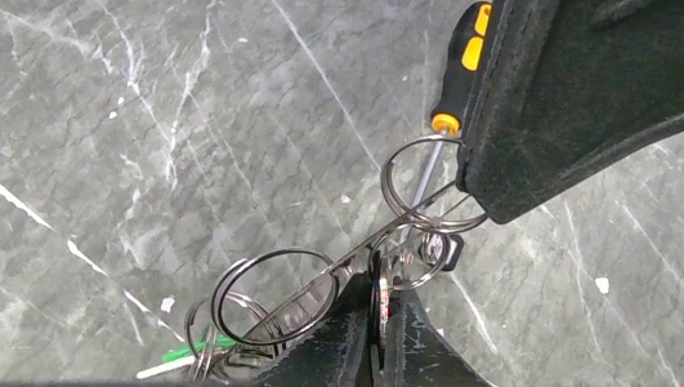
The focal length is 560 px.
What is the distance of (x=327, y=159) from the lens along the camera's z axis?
13.39 inches

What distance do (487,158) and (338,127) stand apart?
0.27 meters

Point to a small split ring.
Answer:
[432,186]

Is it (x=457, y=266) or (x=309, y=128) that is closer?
(x=457, y=266)

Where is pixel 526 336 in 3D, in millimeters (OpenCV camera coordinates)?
(103, 79, 297)

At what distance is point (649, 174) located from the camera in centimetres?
35.0

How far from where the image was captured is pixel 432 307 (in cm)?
30.1

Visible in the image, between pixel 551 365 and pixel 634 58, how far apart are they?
24.9 cm

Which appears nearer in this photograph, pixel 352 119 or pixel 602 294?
pixel 602 294

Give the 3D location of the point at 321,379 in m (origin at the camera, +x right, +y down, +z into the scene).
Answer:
(-0.003, 0.027, 0.079)

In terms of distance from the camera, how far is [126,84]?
1.166 ft

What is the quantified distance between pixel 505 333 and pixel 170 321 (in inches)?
6.97

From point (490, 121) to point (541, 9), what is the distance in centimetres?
1.9

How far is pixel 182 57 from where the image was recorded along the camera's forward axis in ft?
1.21

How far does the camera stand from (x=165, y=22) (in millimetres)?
379

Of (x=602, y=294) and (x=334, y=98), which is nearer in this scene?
(x=602, y=294)

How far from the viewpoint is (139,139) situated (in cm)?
33.8

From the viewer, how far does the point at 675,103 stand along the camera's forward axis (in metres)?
0.08
